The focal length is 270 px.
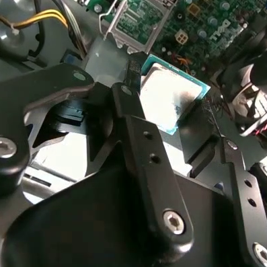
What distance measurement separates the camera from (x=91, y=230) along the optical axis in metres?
0.06

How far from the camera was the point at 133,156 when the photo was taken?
7.9cm

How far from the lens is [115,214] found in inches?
2.72

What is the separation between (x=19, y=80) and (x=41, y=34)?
0.806ft

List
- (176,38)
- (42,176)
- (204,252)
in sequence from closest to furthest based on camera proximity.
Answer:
(204,252) → (42,176) → (176,38)

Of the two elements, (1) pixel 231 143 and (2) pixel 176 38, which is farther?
(2) pixel 176 38

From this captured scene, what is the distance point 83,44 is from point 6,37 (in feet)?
0.32

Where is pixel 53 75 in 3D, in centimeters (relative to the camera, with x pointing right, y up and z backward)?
(-3.0, 2.2, -10.1)

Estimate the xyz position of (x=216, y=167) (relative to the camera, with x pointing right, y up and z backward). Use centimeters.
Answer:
(3.6, -1.4, -11.3)

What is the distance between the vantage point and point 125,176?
0.263ft

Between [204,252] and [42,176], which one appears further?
[42,176]

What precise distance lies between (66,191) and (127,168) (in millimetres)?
20

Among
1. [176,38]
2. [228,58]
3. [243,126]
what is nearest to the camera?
[243,126]

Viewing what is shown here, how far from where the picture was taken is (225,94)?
0.24 meters

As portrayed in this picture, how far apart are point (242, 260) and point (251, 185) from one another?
3.5 centimetres

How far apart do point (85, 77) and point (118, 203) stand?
5.8 centimetres

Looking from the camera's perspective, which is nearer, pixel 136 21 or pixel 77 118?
pixel 77 118

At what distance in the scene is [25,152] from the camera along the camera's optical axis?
0.07 metres

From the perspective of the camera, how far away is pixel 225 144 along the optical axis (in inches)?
4.73

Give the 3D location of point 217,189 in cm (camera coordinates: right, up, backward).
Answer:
(3.1, -2.0, -9.7)

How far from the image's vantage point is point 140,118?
0.317 feet

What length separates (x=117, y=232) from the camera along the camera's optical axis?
6.5 centimetres
